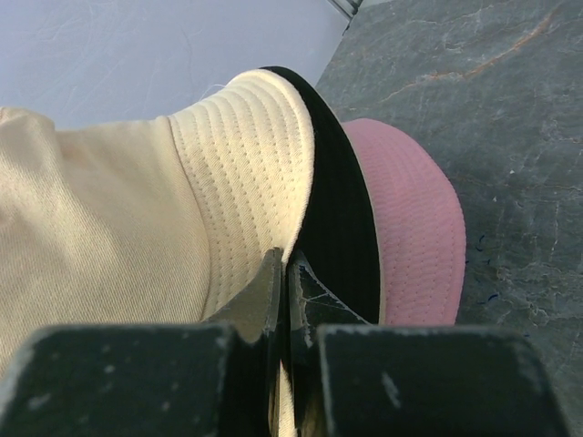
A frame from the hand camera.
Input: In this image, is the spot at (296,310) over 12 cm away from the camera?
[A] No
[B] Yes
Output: A
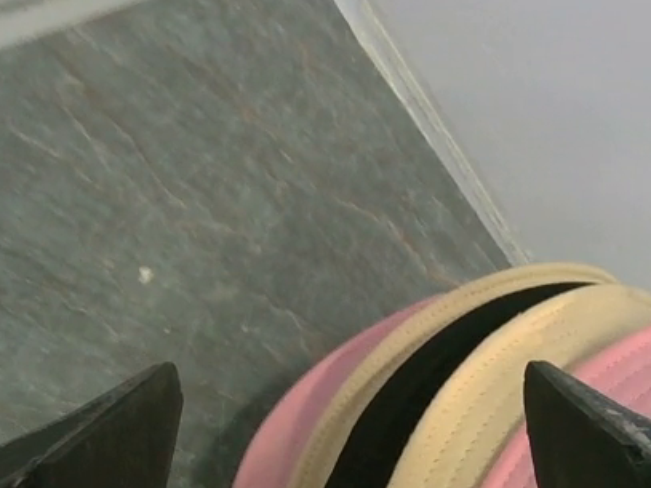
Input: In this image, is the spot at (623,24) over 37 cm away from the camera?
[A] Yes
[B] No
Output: A
